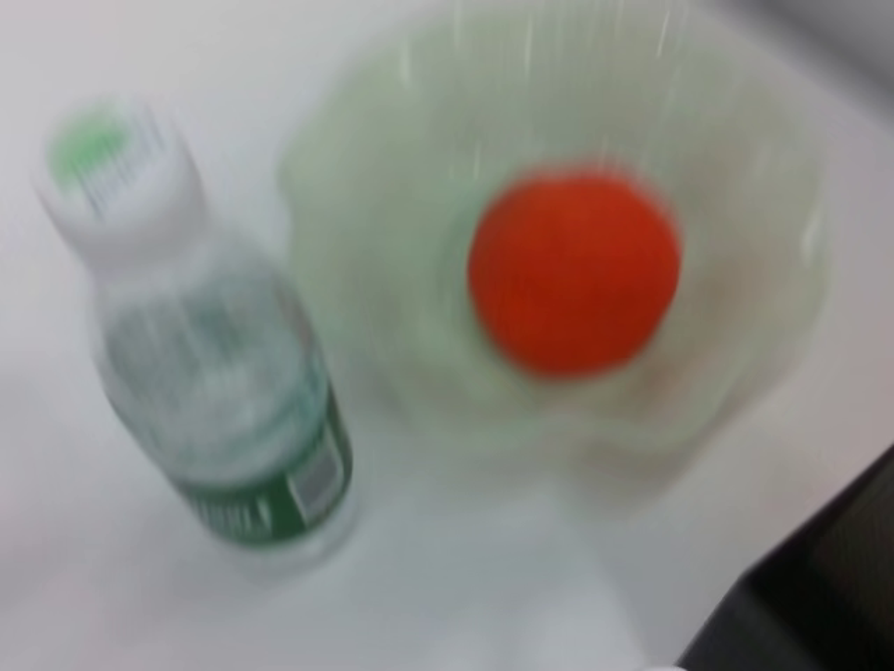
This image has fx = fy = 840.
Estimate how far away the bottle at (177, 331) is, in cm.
22.0
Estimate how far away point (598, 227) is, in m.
0.312
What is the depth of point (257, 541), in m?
0.283
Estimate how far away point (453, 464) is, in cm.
33.3
